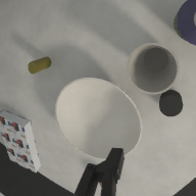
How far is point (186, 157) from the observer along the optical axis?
0.318 m

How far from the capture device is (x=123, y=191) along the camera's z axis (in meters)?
0.430

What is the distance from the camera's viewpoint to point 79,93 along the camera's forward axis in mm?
334

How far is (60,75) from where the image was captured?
1.147 ft

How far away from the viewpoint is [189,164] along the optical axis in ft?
1.058

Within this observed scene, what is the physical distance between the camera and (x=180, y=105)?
0.835 feet

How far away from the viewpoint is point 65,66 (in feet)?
1.109

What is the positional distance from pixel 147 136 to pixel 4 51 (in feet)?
1.310

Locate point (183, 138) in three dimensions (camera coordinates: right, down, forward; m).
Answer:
(0.166, 0.082, 0.303)

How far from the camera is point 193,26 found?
135mm

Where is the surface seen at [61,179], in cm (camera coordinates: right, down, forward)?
(-13.1, 24.8, 50.4)
